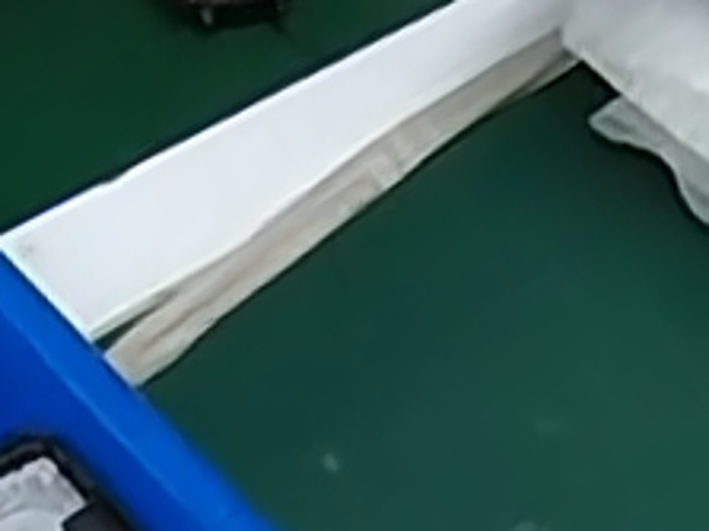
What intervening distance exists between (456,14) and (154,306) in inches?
4.56

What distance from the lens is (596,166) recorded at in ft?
1.60

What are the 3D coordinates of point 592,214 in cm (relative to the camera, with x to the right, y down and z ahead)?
(6.0, -1.3, 47.7)

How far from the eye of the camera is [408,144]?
48.3 cm

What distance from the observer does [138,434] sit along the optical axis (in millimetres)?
362

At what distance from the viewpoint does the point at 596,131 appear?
491mm

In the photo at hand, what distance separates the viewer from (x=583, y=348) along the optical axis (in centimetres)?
44.4

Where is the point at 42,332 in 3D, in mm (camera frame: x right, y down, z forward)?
(-64, 14, 380)

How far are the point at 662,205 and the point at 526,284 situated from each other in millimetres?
48

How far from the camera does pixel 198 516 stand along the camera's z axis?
0.35 meters

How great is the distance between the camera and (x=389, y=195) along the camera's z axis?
47.0cm

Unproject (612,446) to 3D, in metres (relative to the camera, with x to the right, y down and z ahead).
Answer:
(0.057, 0.041, 0.424)

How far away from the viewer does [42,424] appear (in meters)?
0.37

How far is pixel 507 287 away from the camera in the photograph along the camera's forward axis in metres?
0.45
